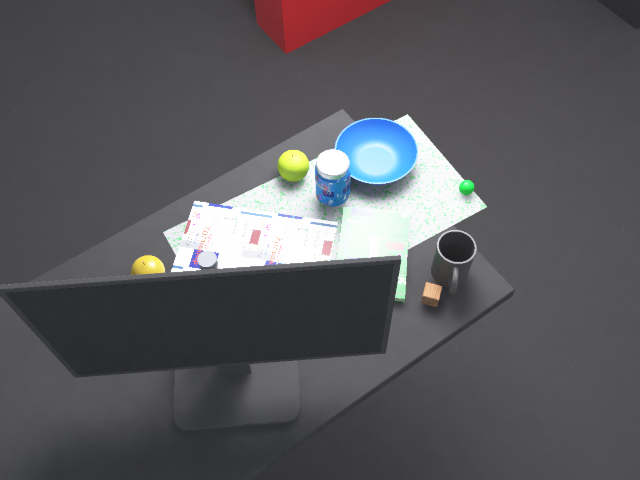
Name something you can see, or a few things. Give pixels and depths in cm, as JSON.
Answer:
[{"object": "monitor", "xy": [216, 330], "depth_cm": 104.8}, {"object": "jar", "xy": [332, 177], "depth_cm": 134.2}]

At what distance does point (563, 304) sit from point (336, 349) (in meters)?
1.281

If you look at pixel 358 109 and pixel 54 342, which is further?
pixel 358 109

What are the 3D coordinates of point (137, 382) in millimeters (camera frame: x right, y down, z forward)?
(-322, 252, 1246)

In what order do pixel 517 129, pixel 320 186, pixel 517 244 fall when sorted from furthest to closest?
pixel 517 129 > pixel 517 244 > pixel 320 186

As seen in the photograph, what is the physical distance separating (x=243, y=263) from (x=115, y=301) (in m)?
0.441

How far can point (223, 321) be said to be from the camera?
1023mm

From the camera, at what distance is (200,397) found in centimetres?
121.9

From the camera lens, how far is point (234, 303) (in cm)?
97.6

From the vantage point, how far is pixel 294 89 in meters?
2.678

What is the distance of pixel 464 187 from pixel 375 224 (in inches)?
7.79

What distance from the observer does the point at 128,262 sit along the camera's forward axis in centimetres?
137.1

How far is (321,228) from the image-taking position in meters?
1.403

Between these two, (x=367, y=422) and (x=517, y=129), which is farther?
(x=517, y=129)

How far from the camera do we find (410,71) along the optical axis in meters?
2.715

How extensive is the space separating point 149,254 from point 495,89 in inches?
68.06

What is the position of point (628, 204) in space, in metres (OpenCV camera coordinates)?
(1.043, -0.120, 2.385)

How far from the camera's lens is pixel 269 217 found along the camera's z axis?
1.418 metres
